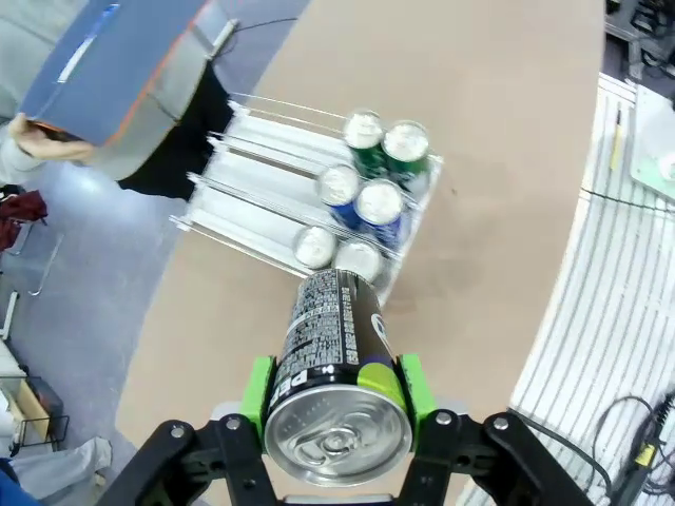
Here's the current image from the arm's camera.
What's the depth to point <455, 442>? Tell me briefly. Roughly 0.091 meters from the viewpoint.
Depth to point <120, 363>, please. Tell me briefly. Its depth is about 1.649 meters.
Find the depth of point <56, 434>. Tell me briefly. It's 1.626 meters away.
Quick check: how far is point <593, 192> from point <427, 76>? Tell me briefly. Looks like 0.379 meters.
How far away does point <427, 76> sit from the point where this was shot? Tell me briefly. That's 0.574 meters.
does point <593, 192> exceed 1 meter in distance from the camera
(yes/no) no
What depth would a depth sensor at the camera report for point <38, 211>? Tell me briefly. It's about 1.767 meters away.
